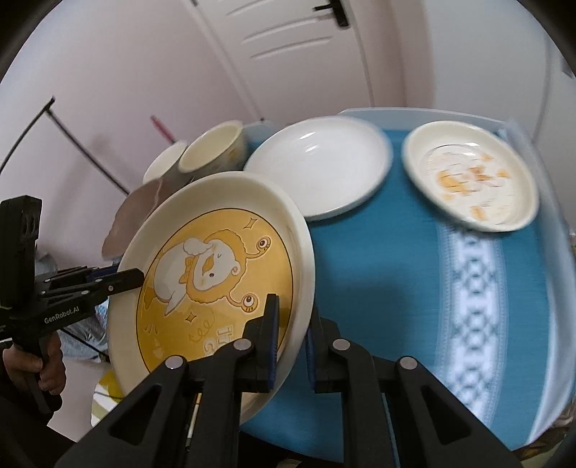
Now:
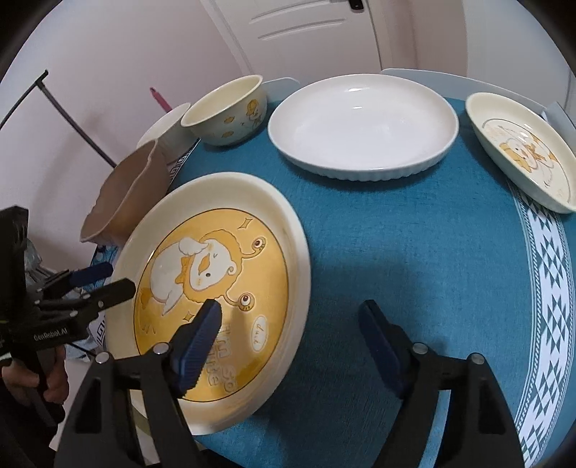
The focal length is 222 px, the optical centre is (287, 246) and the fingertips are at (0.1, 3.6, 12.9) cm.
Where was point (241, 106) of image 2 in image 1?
[224, 156]
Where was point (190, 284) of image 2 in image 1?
[194, 284]
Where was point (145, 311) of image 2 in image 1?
[148, 311]
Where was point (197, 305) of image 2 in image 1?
[199, 305]
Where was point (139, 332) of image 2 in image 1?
[141, 332]
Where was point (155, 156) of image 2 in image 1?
[161, 194]
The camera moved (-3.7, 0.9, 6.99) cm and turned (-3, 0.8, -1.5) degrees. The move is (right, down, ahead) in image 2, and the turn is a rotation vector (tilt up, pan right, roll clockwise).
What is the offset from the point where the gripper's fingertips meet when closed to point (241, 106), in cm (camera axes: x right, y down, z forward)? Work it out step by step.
Same point in image 1: (224, 156)
Lens distortion: too large to triangulate
Estimated depth ≈ 19.0 cm
Right of the camera ≈ -4.8 cm
Down from the camera ≈ -14.4 cm
From the fingertips = (right, down, depth) − fingertips = (-4.8, -14.4, 19.0) − (0.1, 3.6, 12.9) = (-4.9, -18.0, 6.1) cm
Between the fingers? no
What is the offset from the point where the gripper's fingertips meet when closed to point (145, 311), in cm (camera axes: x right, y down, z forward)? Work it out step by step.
Same point in image 1: (148, 311)
Lens distortion: too large to triangulate
Estimated depth ≈ 15.8 cm
Right of the camera ≈ -12.3 cm
Down from the camera ≈ 5.6 cm
From the fingertips = (right, down, depth) − fingertips = (-12.3, 5.6, 15.8) − (0.1, 3.6, 12.9) = (-12.4, 2.0, 2.9) cm
Between the fingers? no
